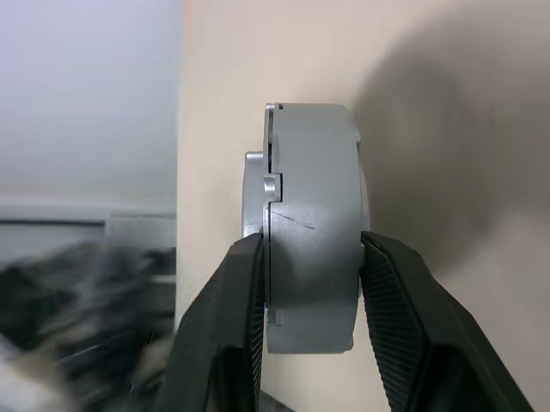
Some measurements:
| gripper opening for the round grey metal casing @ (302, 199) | 31 mm |
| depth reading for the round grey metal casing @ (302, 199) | 85 mm |
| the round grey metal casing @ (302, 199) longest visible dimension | 72 mm |
